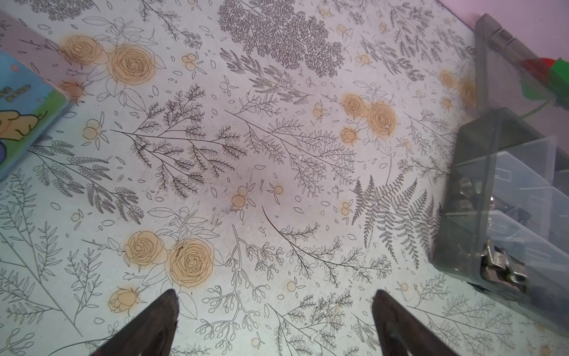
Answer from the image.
Of pixel <259, 326> and pixel <501, 46>, which one is farther from the camera? Reply in plain English.
As for pixel <501, 46> and pixel <259, 326>, the farther away is pixel <501, 46>.
What's the range from the camera to pixel <214, 11>? Reply in plain English.
From the lens, pixel <214, 11> is about 8.7 in away.
How far do you reckon pixel <501, 46> is from pixel <277, 61>? Reply in plain English.
The distance of pixel <501, 46> from pixel <277, 61> is about 15.8 in.
Can you tell how far pixel <470, 157> is from the camera? Reply in plain English.
The depth at pixel <470, 157> is 9.7 in.
